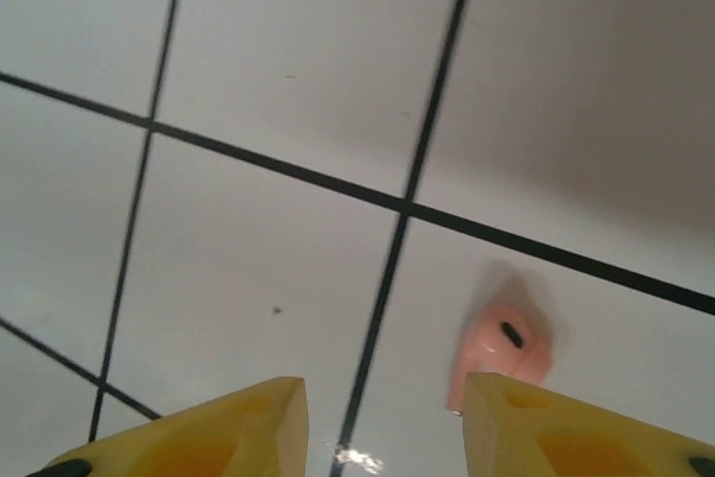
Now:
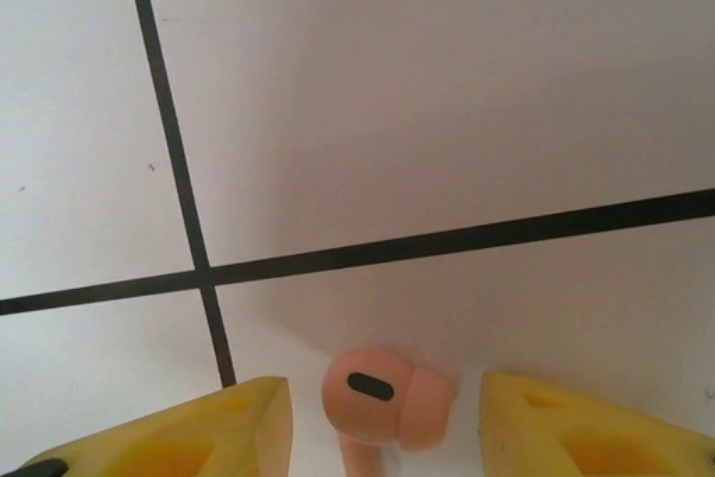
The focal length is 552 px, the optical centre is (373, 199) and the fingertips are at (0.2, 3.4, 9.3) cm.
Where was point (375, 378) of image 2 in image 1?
[517, 333]
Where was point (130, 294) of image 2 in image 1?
[336, 189]
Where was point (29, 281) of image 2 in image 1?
[258, 141]
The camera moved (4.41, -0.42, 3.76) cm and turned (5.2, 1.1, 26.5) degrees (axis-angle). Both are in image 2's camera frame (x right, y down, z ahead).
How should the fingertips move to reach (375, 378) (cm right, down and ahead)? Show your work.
In image 1: (517, 333)
Lens distortion: small
Corrected for the turn = (517, 333) rotated by (-5.2, -1.1, -26.5) degrees = (566, 307)
Shift in x = 566 - 375 = 191 px
Pixels from centre = 566 - 373 = 193 px
Depth = (focal length · move right - pixels from centre · move ahead) / shift = (552 · 4.41 - 193 · 3.76) / 191 = (2434.32 - 725.68) / 191 = 1708.64 / 191 = 8.9 cm
Right of the camera = (x - centre x) · depth / focal length = (375 - 373) · 8.9 / 552 = 0.0 cm
Down from the camera = (y - centre y) · depth / focal length = (378 - 199) · 8.9 / 552 = 2.9 cm
Offset = (right, down, depth) - fingertips = (0.0, 2.9, 8.9) - (0.2, 3.4, 9.3) = (-0.2, -0.5, -0.4) cm
Between the fingers? yes
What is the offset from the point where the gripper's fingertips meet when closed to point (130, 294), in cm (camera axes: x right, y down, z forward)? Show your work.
In image 1: (336, 189)
Lens distortion: small
Corrected for the turn = (336, 189) rotated by (-5.2, -1.1, -26.5) degrees = (336, 258)
Shift in x = 336 - 130 = 206 px
Pixels from centre = 336 - 373 = -37 px
Depth = (focal length · move right - pixels from centre · move ahead) / shift = (552 · 4.41 - (-37) · 3.76) / 206 = (2434.32 - (-139.12)) / 206 = 2573.44 / 206 = 12.5 cm
Right of the camera = (x - centre x) · depth / focal length = (130 - 373) · 12.5 / 552 = -5.5 cm
Down from the camera = (y - centre y) · depth / focal length = (294 - 199) · 12.5 / 552 = 2.2 cm
Offset = (right, down, depth) - fingertips = (-5.5, 2.2, 12.5) - (0.2, 3.4, 9.3) = (-5.7, -1.2, 3.2) cm
Between the fingers? no
